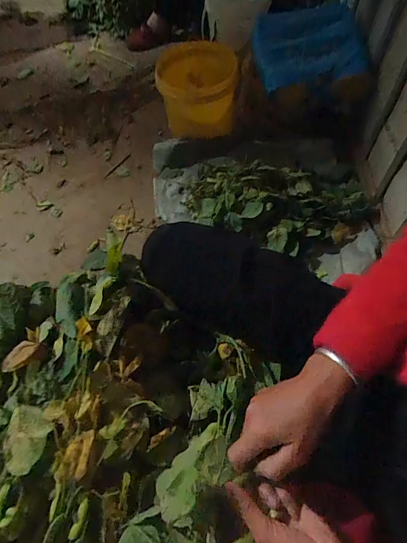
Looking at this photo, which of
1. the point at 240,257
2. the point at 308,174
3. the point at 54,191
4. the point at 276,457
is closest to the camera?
the point at 276,457

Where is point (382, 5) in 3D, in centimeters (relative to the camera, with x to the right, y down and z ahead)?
(60.6, -89.9, 111.9)

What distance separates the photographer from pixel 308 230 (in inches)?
36.75

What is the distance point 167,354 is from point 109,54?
57.26 inches

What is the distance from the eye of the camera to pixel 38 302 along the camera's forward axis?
527 millimetres

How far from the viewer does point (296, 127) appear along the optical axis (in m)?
1.137

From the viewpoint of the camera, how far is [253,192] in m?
0.986

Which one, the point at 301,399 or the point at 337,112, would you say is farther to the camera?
the point at 337,112

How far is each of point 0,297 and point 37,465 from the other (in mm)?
245

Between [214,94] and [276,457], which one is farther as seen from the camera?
[214,94]

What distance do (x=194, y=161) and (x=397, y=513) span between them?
1053 mm

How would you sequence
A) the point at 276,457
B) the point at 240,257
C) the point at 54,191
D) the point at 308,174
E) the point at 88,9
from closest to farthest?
the point at 276,457, the point at 240,257, the point at 308,174, the point at 54,191, the point at 88,9

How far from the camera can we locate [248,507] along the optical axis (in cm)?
31.5

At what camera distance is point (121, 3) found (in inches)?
53.61

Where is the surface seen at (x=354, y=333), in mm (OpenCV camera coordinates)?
(156, 64, 343)

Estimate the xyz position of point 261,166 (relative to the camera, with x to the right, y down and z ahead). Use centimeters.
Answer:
(17.9, -32.7, 103.1)

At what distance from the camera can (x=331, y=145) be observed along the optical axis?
46.05 inches

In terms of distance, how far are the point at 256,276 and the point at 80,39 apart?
1.582 m

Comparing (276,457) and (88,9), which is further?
(88,9)

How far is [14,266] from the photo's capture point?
3.379 feet

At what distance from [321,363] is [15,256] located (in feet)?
3.311

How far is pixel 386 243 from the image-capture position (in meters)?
0.884

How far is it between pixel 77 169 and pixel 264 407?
1.093 meters
